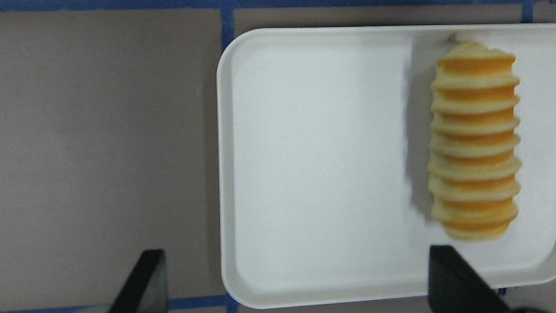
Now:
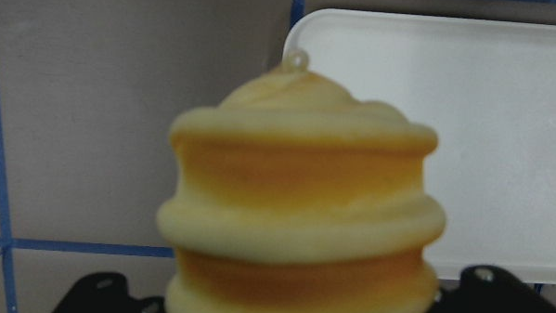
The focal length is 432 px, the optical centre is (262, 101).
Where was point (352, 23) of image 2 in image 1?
[285, 42]
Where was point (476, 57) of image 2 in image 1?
[411, 63]
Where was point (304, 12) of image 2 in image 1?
[235, 35]
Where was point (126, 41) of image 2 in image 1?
[50, 82]
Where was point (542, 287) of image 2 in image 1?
[506, 291]
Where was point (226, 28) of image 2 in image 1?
[157, 58]
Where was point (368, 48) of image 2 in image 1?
[304, 65]
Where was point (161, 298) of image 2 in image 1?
on the gripper
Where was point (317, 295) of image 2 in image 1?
on the gripper
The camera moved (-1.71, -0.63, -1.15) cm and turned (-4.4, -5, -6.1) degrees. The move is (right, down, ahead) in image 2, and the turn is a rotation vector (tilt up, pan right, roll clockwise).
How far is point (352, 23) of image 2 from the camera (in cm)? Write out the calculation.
In image 1: (285, 42)
Lens distortion: small
Corrected for the turn = (285, 42) rotated by (4.4, 5, 6.1) degrees = (332, 12)
Shift in x = 332 - 352 = -20 px
Pixels from centre = 332 - 262 = 70 px
Depth = (focal length × move right - pixels from centre × move ahead) / shift = (432 × (-1.71) - 70 × (-1.15)) / (-20) = (-738.72 - (-80.5)) / (-20) = -658.22 / (-20) = 32.9 cm
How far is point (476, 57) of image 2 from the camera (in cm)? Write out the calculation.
In image 1: (411, 63)
Lens distortion: small
Corrected for the turn = (411, 63) rotated by (4.4, 5, 6.1) degrees = (461, 46)
Shift in x = 461 - 476 = -15 px
Pixels from centre = 461 - 262 = 199 px
Depth = (focal length × move right - pixels from centre × move ahead) / shift = (432 × (-1.71) - 199 × (-1.15)) / (-15) = (-738.72 - (-228.85)) / (-15) = -509.87 / (-15) = 34.0 cm
